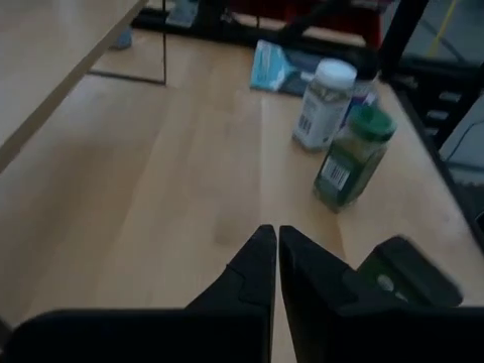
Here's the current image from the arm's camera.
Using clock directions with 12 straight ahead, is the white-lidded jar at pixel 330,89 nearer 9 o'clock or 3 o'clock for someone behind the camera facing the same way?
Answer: 3 o'clock
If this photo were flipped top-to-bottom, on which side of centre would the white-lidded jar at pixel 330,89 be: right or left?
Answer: right
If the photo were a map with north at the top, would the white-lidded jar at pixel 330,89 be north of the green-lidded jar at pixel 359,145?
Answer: yes
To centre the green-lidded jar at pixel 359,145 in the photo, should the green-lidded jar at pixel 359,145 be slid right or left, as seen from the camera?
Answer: left
